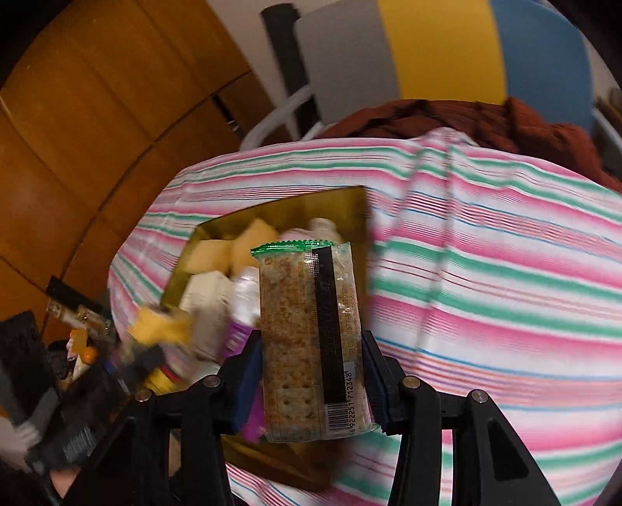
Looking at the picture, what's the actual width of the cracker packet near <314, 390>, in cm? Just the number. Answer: 4.6
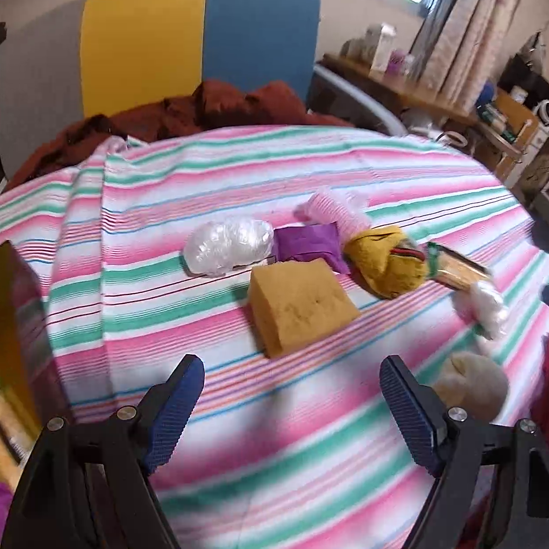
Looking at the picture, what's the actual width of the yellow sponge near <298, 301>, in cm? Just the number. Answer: 6.9
